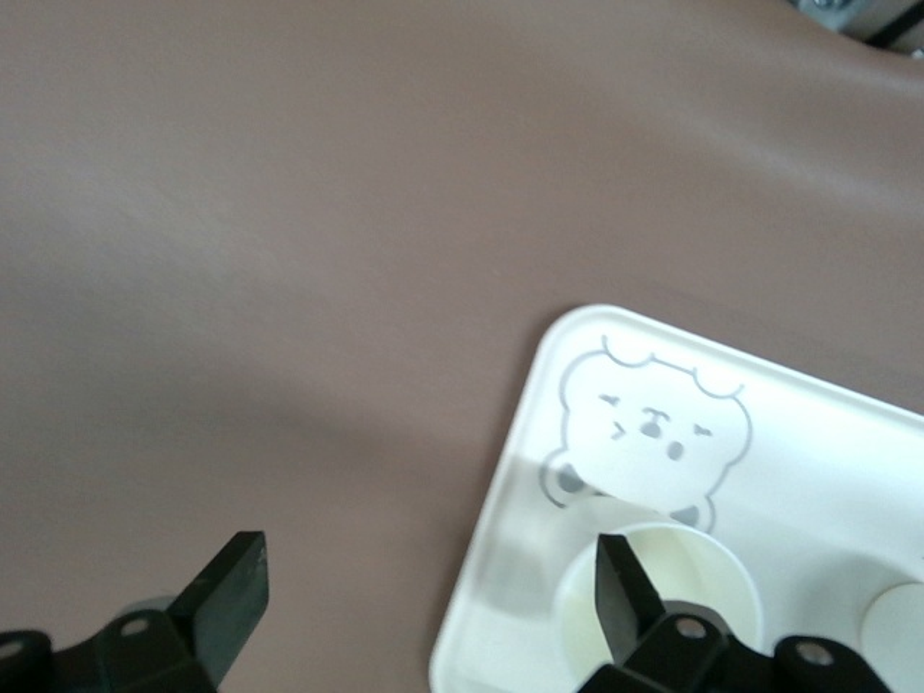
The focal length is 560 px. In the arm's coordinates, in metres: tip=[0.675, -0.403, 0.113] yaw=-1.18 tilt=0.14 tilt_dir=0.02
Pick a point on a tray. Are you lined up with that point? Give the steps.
Tray: at (794, 468)
Spot straight below the gripper: (434, 487)
Offset right in the picture ≈ 0.184 m
Offset up in the picture ≈ 0.006 m
Picture right, in the arm's axes = (cos(yaw), sin(yaw)) = (cos(-1.18), sin(-1.18)) = (0.381, -0.925)
Picture up, in the arm's axes = (-sin(yaw), cos(yaw)) = (0.925, 0.381)
Move = offset right * picture right + offset up * picture up = 0.184 * (0.381, -0.925) + 0.006 * (0.925, 0.381) = (0.076, -0.168) m
New position = tip + move = (0.675, -0.403) + (0.076, -0.168) = (0.751, -0.571) m
Distance to move = sqrt(0.076^2 + (-0.168)^2) = 0.184 m
Lined up (within 0.02 m)? 0.184 >= 0.02, so no
